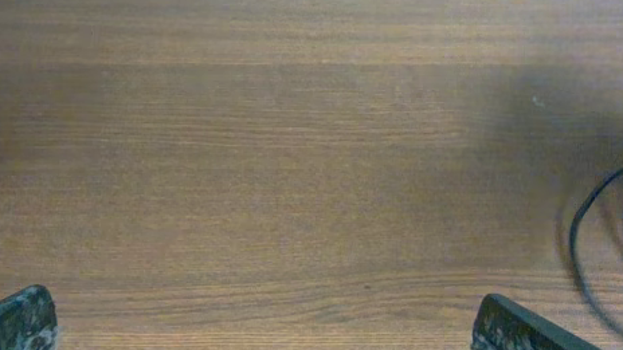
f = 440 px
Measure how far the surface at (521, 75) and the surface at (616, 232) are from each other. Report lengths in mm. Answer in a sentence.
My estimate is 191 mm.
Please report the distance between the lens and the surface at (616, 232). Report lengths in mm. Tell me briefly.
Close to 446 mm.
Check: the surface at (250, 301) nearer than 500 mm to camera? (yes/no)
yes
